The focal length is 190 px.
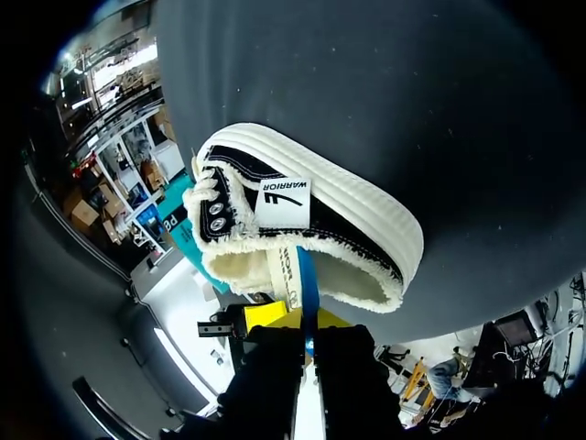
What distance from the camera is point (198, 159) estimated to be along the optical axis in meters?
0.181

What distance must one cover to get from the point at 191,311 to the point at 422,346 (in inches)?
140.30

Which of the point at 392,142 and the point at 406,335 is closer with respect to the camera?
the point at 392,142

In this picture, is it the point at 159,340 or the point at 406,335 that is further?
the point at 159,340

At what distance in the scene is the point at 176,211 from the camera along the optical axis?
0.446 meters

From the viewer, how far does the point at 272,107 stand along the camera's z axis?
5.22 inches

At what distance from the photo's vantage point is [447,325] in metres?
0.144

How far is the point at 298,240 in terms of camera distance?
100mm

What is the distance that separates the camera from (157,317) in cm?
237.9

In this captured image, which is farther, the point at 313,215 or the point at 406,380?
the point at 406,380

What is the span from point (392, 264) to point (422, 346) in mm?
2555

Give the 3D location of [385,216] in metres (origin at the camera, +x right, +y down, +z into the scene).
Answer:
(0.044, -0.009, 0.100)

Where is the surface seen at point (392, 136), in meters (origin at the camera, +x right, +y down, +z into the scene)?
(0.048, -0.054, 0.090)

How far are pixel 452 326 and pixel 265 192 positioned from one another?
0.216 metres

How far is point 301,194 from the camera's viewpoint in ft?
0.362

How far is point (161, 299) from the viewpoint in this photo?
260.5 cm

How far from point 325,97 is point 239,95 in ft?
0.335

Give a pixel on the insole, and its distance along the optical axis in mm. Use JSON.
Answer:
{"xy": [309, 276], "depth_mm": 103}
